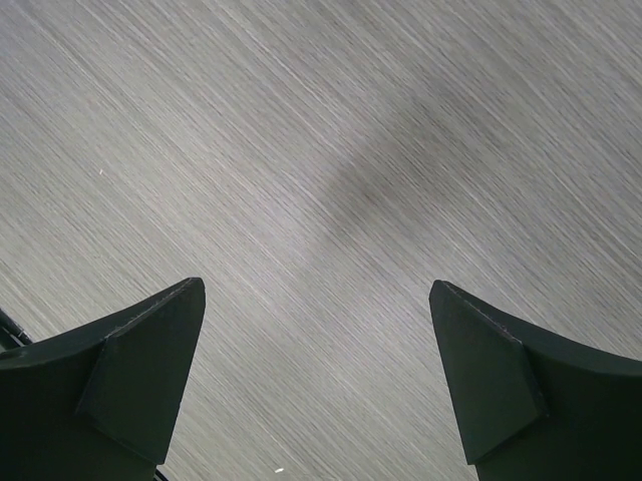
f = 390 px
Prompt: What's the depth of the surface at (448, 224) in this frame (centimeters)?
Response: 26.3 cm

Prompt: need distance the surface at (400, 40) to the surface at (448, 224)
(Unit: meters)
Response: 0.122 m

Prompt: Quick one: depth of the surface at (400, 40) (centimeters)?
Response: 24.7 cm

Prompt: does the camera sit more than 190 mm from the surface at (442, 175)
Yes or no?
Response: yes

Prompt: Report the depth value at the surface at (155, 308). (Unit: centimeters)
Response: 10.8 cm

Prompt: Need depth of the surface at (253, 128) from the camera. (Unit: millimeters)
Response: 276 mm

